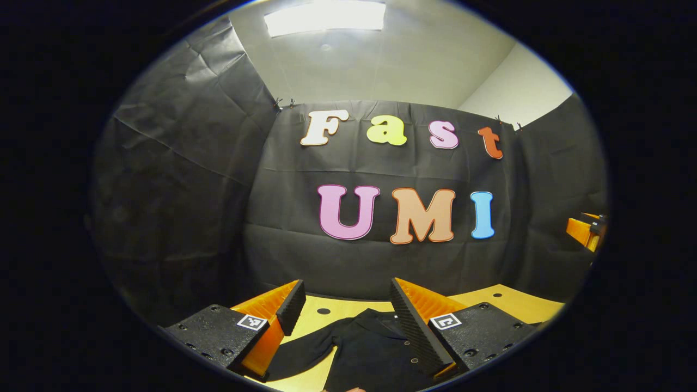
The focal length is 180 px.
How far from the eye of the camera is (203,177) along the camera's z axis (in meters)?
0.463

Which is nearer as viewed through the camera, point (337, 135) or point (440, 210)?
point (440, 210)

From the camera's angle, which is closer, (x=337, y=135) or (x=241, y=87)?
(x=241, y=87)

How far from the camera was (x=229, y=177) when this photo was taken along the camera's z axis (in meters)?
0.644

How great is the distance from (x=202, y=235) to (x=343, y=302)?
644 millimetres

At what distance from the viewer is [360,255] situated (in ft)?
2.462

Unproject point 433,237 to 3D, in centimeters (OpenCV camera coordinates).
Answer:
(40.3, 21.0, 72.3)

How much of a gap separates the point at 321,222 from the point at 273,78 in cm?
244.2

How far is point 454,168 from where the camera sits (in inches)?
30.98

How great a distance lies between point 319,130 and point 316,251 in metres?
0.783

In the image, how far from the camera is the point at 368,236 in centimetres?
77.1

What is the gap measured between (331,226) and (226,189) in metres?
0.532

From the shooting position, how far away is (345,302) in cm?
60.8

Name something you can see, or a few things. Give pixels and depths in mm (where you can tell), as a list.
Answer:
- black wall (348,261): 747 mm
- wooden table (506,302)

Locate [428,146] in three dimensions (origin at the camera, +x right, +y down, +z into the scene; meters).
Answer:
(0.448, -0.328, 0.851)

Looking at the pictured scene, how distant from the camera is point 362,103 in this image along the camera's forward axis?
3.318 ft

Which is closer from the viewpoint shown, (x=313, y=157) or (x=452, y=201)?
(x=452, y=201)

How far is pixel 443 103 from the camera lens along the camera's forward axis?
200.0 centimetres
